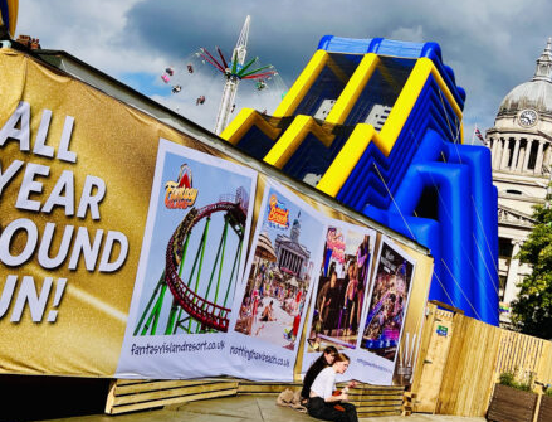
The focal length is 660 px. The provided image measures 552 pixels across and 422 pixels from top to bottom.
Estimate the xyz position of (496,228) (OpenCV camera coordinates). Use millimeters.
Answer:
(7613, 608, 22643)

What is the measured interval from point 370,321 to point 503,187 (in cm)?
6855

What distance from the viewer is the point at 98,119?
5632 millimetres

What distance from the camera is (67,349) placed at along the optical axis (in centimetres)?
552

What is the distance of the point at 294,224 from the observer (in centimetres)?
890

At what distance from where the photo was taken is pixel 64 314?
5.48m

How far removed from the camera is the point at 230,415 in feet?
21.9

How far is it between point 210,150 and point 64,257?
2.26 meters

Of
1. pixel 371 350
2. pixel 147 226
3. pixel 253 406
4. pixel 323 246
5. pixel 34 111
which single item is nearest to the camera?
pixel 34 111

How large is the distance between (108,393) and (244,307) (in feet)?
7.38

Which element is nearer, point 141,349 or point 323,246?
point 141,349

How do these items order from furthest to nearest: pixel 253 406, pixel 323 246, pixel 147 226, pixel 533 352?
1. pixel 533 352
2. pixel 323 246
3. pixel 253 406
4. pixel 147 226

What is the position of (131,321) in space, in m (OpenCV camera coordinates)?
(-1.34, 1.03, 6.14)

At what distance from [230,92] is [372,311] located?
30876 mm

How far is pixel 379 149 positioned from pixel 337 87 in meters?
5.32

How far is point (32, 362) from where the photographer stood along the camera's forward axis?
5.25 meters

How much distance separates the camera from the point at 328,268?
985 centimetres

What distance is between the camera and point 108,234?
579cm

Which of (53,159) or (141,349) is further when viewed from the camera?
(141,349)

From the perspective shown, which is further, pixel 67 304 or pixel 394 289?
pixel 394 289

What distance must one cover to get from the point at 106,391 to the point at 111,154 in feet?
8.79

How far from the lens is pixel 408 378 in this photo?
12.9 meters

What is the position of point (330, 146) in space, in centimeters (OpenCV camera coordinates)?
(149, -176, 1808)
